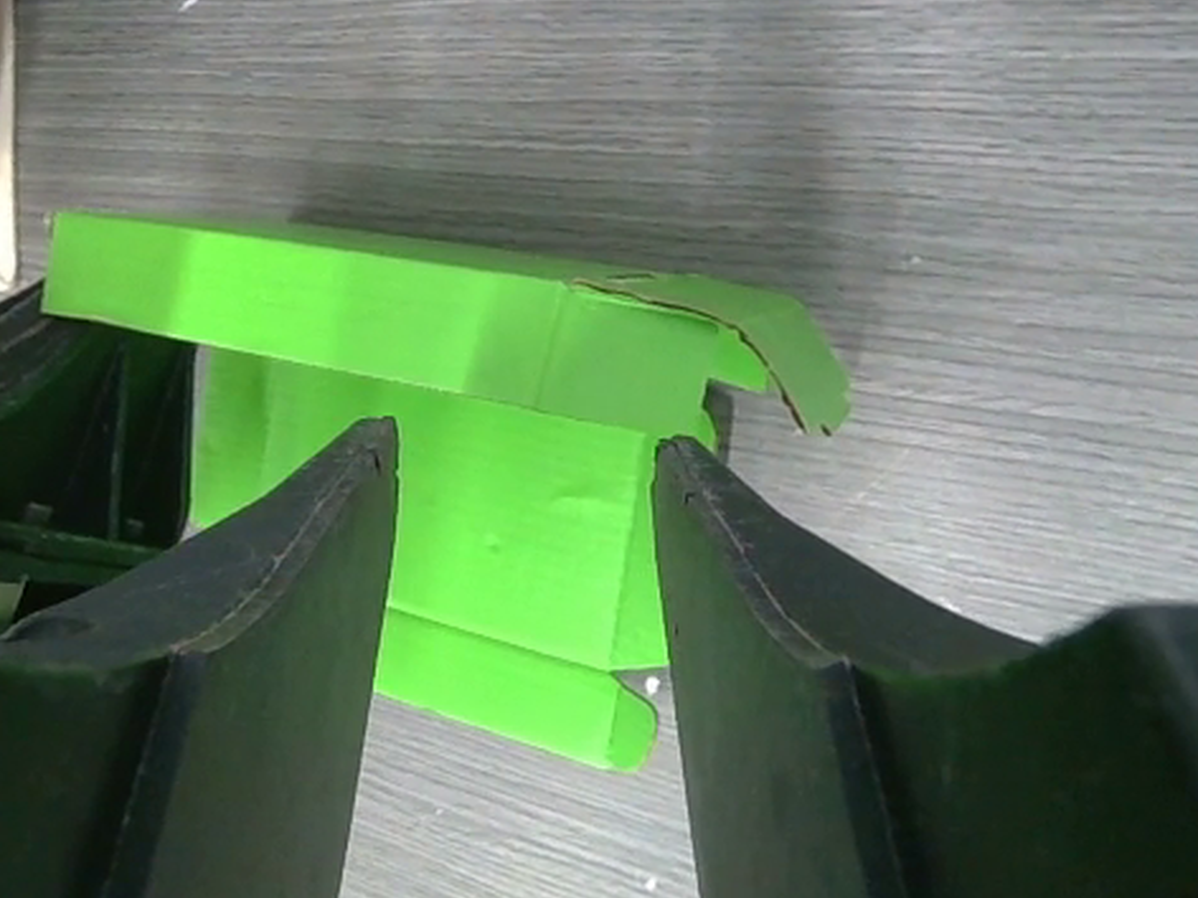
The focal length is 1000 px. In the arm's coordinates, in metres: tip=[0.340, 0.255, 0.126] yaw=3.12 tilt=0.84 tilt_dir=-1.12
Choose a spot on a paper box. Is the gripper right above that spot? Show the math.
Paper box: at (531, 374)
Spot straight below the gripper: (569, 430)
Offset right in the image ≈ -0.007 m
Offset up in the image ≈ 0.009 m
Image right, in the arm's axes = (cos(yaw), sin(yaw)) = (cos(3.12), sin(3.12)) = (-1.000, 0.022)
Image up, in the arm's axes = (-sin(yaw), cos(yaw)) = (-0.022, -1.000)
Move = offset right × image right + offset up × image up = -0.007 × (-1.000, 0.022) + 0.009 × (-0.022, -1.000) = (0.007, -0.009) m
Target = tip + move = (0.340, 0.255) + (0.007, -0.009) = (0.347, 0.246) m
Length of the move = √(0.007² + (-0.009)²) = 0.011 m
Lined up (within 0.02 m)? 0.011 < 0.02, so yes
